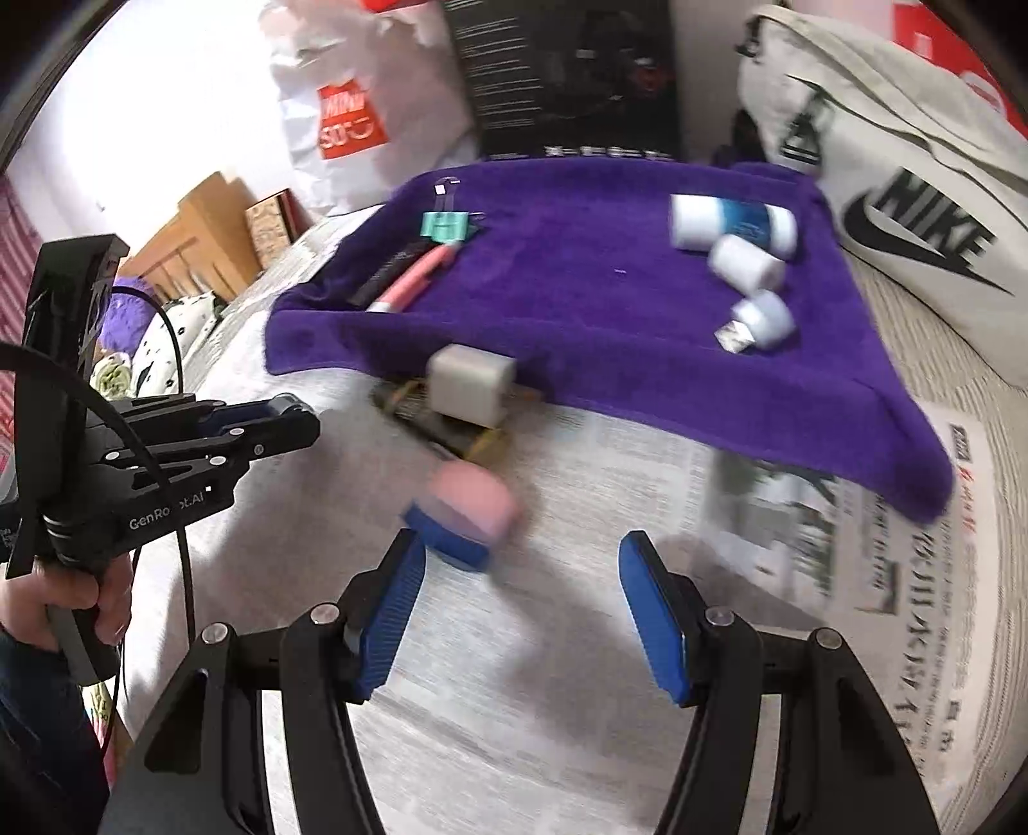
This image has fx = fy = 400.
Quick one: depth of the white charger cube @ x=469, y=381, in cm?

15.4 centimeters

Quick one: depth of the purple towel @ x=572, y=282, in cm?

21.4 centimeters

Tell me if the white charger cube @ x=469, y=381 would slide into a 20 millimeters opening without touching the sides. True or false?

false

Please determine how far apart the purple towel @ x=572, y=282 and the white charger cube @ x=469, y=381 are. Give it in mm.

103 millimeters

